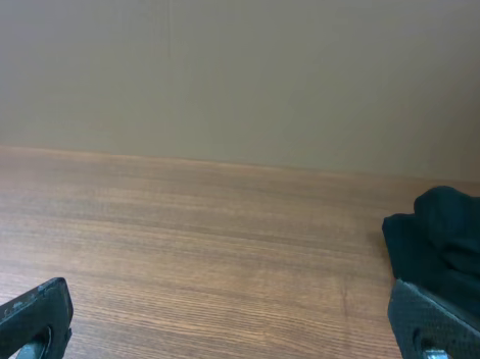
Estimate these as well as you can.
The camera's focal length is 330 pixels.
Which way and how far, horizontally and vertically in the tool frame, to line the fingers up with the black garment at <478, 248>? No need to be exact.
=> 23 centimeters to the right, 12 centimeters down
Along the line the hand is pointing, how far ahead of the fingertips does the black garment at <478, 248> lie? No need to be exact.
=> 18 centimeters
